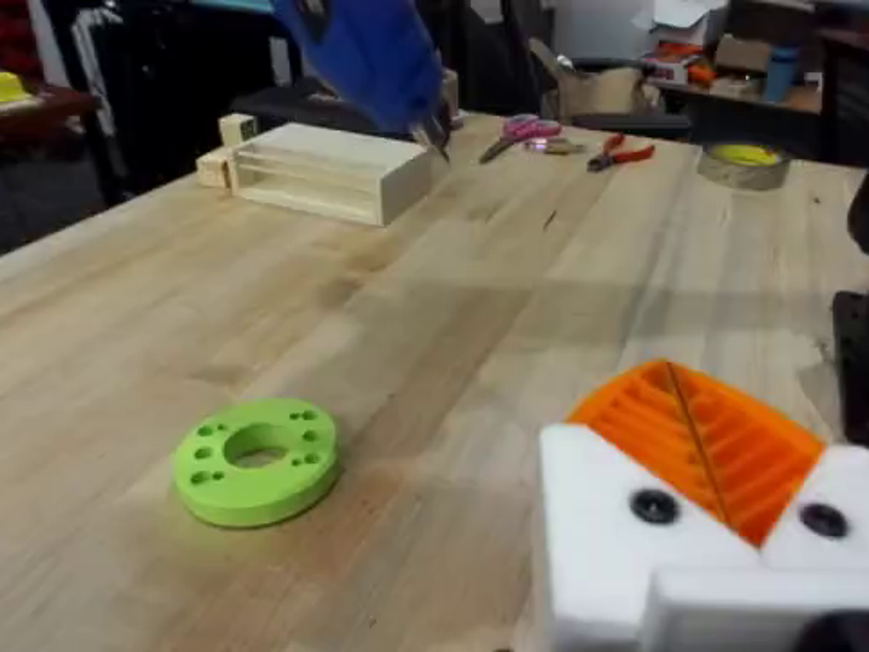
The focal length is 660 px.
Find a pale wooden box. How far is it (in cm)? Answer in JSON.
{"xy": [355, 178], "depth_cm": 65.8}
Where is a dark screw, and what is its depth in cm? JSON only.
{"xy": [652, 504], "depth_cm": 11.7}
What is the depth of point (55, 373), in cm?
44.9
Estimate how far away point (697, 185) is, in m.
0.79
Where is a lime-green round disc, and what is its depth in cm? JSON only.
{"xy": [238, 497], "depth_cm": 33.8}
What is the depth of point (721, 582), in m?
0.09
